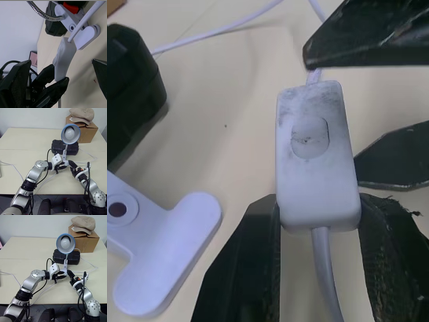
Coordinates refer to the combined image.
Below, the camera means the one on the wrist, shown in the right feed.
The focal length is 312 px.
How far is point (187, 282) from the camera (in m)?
0.172
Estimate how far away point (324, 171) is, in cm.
9.7
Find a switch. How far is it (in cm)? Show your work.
Pixel: (316, 154)
Endpoints: (291, 137), (328, 137)
Apparent size = 328 - 291 = 37 px
Actual size ≈ 1.2 cm
Depth = focal length × actual size / apparent size = 312 × 1.2 / 37 = 10.1 cm
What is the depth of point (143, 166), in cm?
22.9
